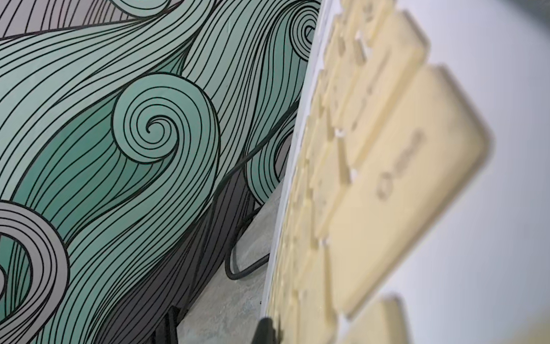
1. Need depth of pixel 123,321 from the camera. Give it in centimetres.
52.5 cm
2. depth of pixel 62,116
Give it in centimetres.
44.9 cm
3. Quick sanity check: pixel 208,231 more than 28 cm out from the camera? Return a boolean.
true
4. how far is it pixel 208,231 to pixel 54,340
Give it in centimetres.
24.2 cm
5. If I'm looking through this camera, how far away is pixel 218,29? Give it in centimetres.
51.0 cm
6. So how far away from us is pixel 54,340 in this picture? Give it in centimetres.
49.5 cm
